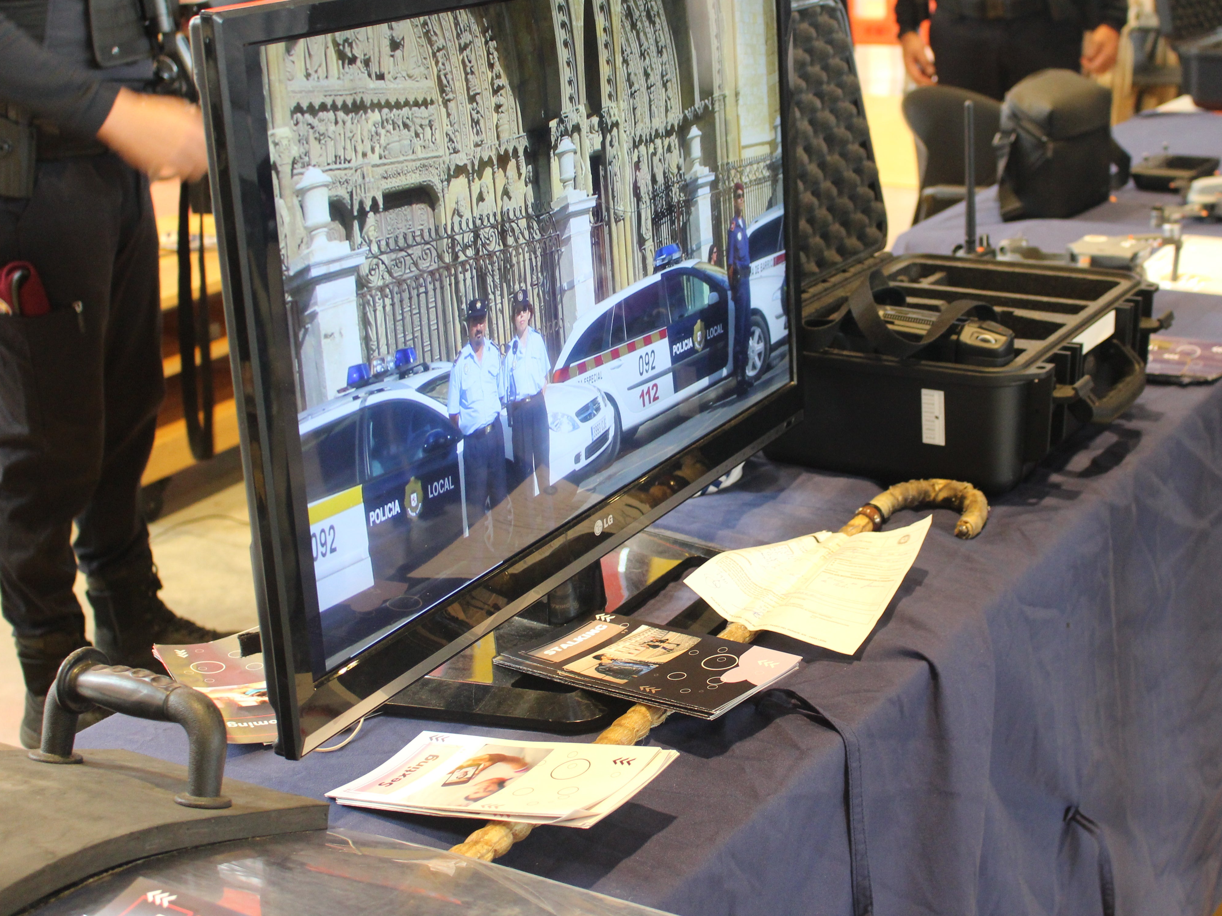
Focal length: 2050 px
Input: Tell me how long the white paper document seen at x=508, y=779 is, end to end.
Output: 0.25 m
Input: Give the true size of the brochure with 'stalking' text seen at x=654, y=663 along its longest axis.
Output: 0.23 m
Input: Distance from the brochure with 'stalking' text seen at x=654, y=663 to the white paper document seen at x=508, y=779?
Output: 0.17 m
Input: How far back from the lens is the tv stand seen at x=573, y=602?
Output: 1.71 m
Input: The brochure with 'stalking' text seen at x=654, y=663 or the open equipment case seen at x=934, y=313: which one is farther away from the camera?
Output: the open equipment case
